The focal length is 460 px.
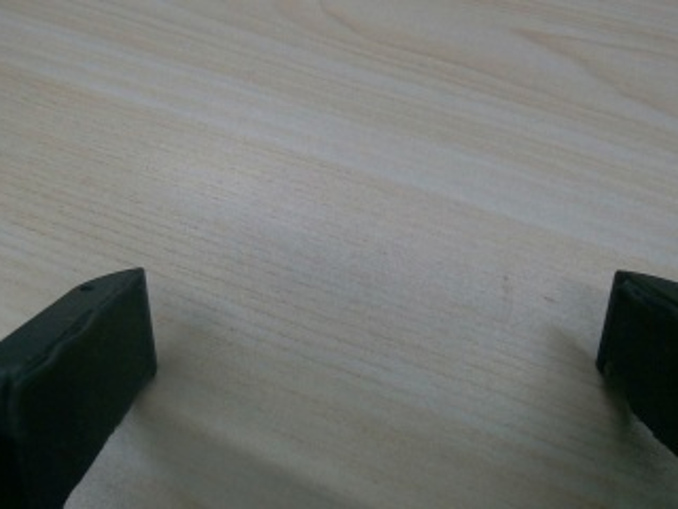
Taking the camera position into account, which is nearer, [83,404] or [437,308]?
[83,404]

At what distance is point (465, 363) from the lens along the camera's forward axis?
0.10m

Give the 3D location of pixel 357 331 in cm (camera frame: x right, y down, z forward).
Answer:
(0.4, 1.7, 10.2)

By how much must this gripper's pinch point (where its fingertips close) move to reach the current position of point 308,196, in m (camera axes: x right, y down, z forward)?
(-0.015, -0.021, 0.005)

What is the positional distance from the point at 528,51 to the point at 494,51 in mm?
11

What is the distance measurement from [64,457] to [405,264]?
0.249 ft

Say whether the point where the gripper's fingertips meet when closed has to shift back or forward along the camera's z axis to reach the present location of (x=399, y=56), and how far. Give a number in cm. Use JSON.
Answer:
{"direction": "forward", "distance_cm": 2.8}

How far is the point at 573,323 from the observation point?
103 mm

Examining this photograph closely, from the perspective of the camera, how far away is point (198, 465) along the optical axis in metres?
0.09

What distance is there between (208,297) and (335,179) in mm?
44

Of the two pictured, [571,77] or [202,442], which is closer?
[202,442]

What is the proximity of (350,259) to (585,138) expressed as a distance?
0.07 metres

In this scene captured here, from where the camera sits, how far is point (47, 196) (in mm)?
117

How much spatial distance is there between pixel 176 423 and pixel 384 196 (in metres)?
0.07

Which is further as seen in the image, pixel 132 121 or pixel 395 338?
pixel 132 121

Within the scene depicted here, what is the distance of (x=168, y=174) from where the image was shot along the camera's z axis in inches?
4.74

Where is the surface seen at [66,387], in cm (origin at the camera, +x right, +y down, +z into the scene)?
(-3.5, 1.7, 5.9)

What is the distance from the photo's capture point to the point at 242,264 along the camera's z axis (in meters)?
0.11

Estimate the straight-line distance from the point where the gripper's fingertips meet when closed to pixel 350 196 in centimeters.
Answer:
2.2

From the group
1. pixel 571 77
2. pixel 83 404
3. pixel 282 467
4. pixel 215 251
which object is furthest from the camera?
pixel 571 77

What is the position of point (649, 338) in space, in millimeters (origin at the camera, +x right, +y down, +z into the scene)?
(50, 14, 75)

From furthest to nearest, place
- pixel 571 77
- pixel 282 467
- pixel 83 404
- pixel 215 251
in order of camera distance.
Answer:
pixel 571 77, pixel 215 251, pixel 282 467, pixel 83 404

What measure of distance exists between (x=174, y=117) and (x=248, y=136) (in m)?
0.02

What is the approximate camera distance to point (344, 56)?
0.14 metres

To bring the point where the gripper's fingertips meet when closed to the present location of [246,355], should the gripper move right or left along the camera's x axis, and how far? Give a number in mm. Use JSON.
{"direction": "left", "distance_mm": 28}

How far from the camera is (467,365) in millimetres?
99

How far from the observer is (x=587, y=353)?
10.1 cm
